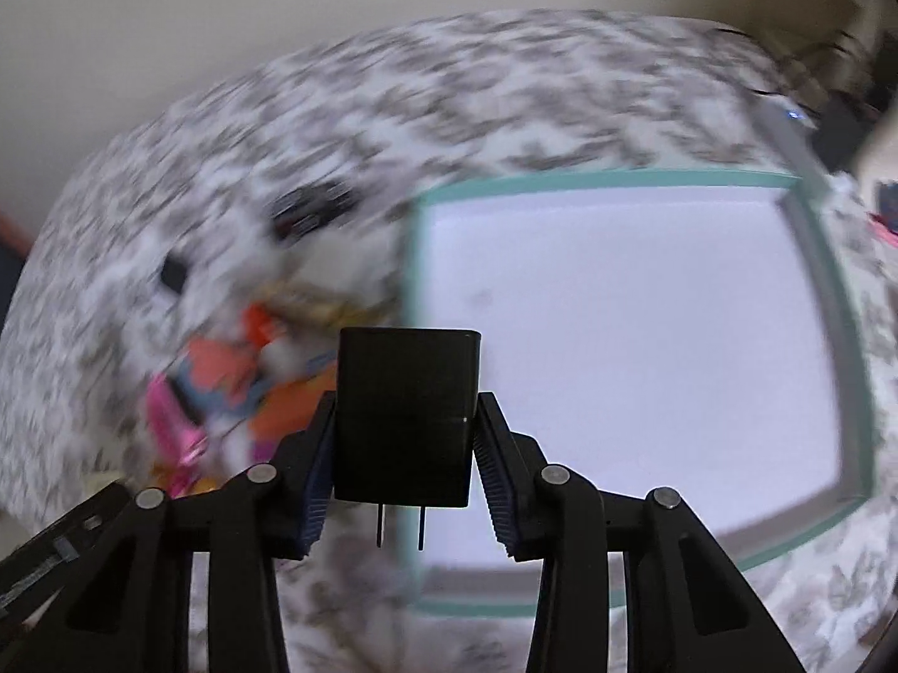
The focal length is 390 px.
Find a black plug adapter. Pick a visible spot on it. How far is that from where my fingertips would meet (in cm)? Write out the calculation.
Where the fingertips would meet: at (406, 406), depth: about 12.9 cm
Black plug adapter: at (405, 383), depth: about 10.4 cm
Forward = object depth - fingertip depth = 10.4 - 12.9 = -2.5 cm
Right of the fingertips: about -0.1 cm
Down from the fingertips: about -1.4 cm
Distance = sqrt(forward^2 + right^2 + down^2) = sqrt((-2.5)^2 + (-0.1)^2 + (-1.4)^2) = 2.9 cm
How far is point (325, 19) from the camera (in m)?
0.41
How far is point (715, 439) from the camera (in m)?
0.15
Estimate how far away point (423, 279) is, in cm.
21.7
